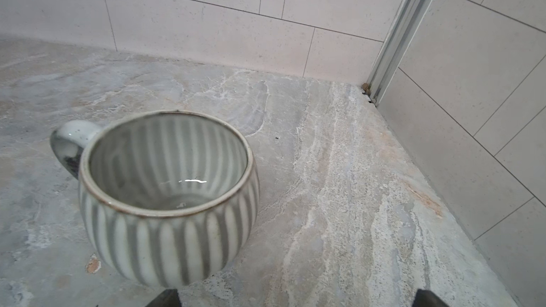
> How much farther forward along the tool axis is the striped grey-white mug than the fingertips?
10.0 centimetres
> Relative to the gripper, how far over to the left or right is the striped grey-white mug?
Left: 9.5 centimetres
